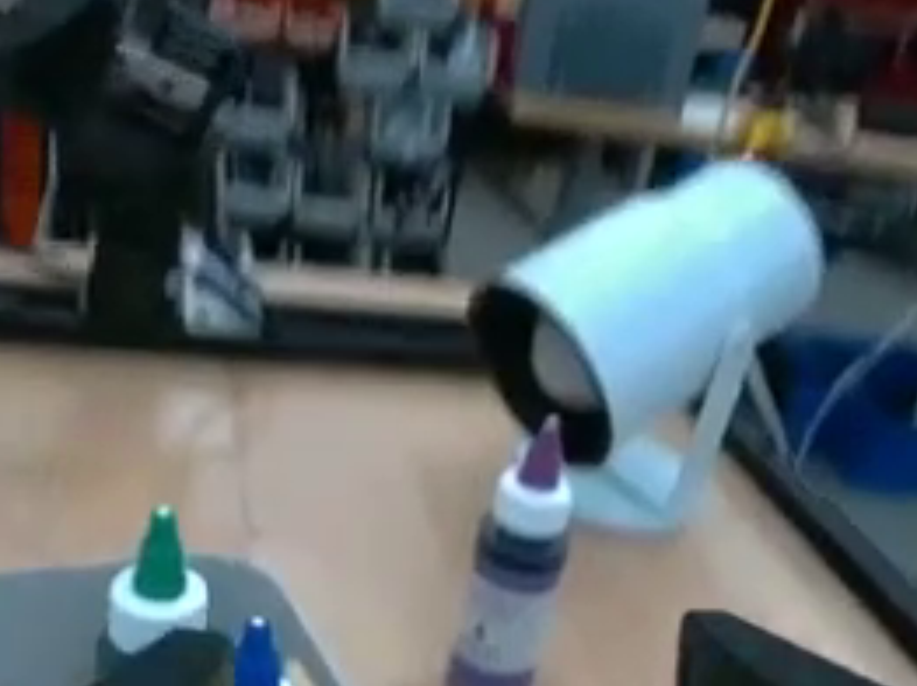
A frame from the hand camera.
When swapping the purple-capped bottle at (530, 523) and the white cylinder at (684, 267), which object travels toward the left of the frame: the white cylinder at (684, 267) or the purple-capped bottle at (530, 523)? The white cylinder
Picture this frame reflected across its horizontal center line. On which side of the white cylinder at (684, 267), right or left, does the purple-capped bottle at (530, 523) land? Left
